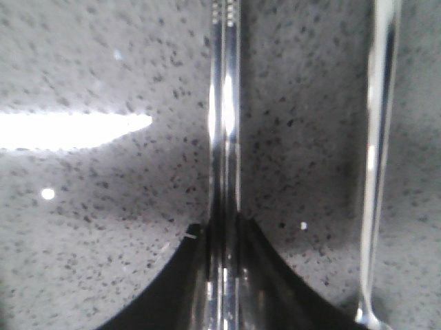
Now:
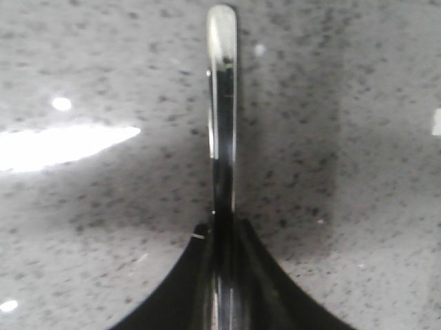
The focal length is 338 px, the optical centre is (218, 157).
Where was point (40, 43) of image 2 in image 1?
out of view
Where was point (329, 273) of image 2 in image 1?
out of view
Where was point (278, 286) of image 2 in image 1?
on the gripper
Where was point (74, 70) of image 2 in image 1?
out of view
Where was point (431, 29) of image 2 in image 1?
out of view
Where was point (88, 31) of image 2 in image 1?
out of view
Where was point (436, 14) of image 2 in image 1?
out of view
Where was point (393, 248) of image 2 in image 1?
out of view
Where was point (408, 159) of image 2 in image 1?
out of view
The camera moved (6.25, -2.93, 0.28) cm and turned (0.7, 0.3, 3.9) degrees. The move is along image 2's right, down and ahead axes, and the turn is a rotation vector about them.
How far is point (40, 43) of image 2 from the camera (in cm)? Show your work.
Match in image 1: out of view, so can't triangulate
Depth by eye ≈ 9.9 cm
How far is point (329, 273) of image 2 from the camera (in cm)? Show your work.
Match in image 1: out of view, so can't triangulate
Depth by eye ≈ 13.7 cm
